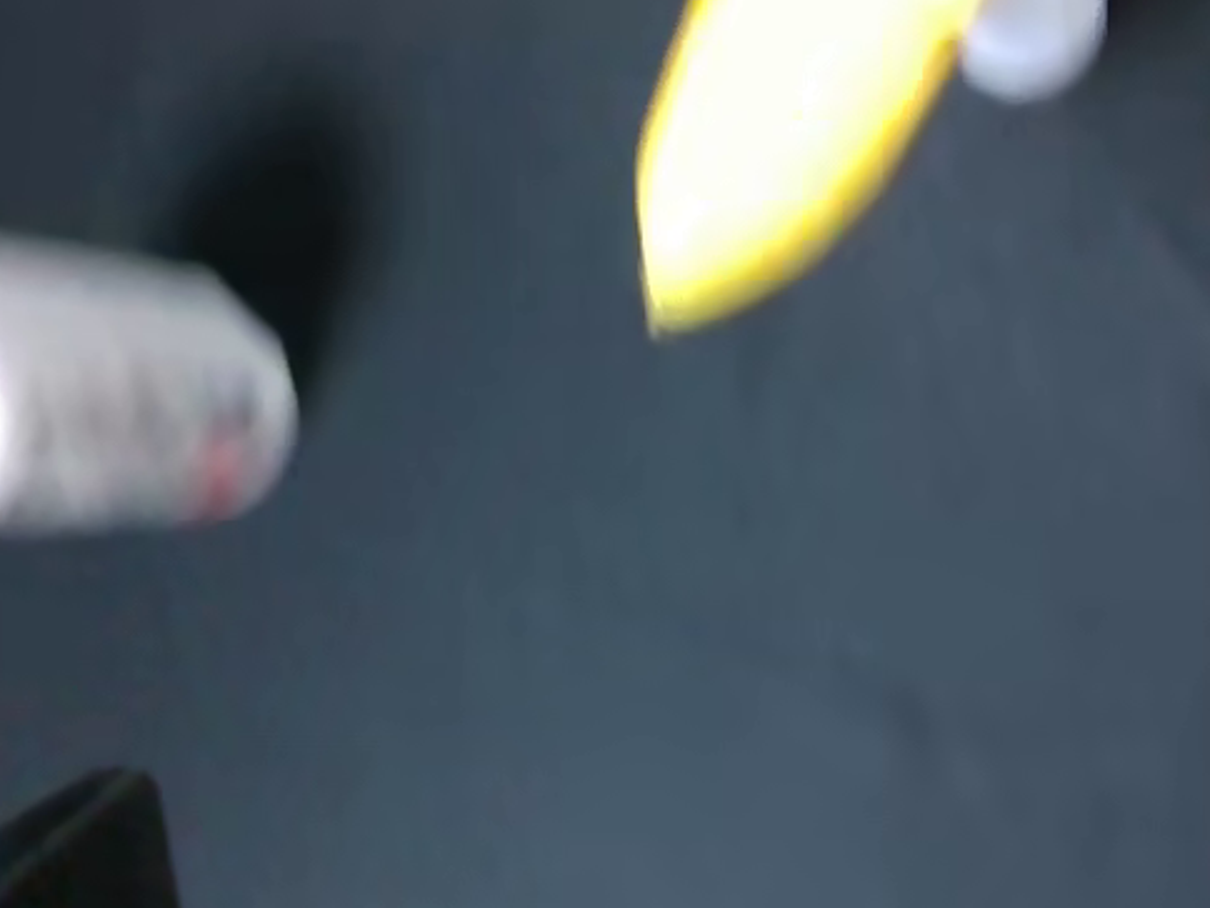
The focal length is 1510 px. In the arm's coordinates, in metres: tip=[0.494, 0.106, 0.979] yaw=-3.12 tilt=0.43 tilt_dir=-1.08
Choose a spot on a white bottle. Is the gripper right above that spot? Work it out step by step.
White bottle: at (76, 418)
Spot straight below the gripper: (955, 594)
Offset right in the picture ≈ -0.184 m
Offset up in the picture ≈ 0.042 m
Picture right, in the arm's axes = (cos(yaw), sin(yaw)) = (cos(-3.12), sin(-3.12)) = (-1.000, -0.022)
Picture up, in the arm's axes = (-sin(yaw), cos(yaw)) = (0.022, -1.000)
Move = offset right × picture right + offset up × picture up = -0.184 × (-1.000, -0.022) + 0.042 × (0.022, -1.000) = (0.185, -0.038) m
New position = tip + move = (0.494, 0.106) + (0.185, -0.038) = (0.679, 0.068) m
Length of the move = √(0.185² + (-0.038)²) = 0.189 m
Lined up (within 0.02 m)? 0.189 ≥ 0.02, so no
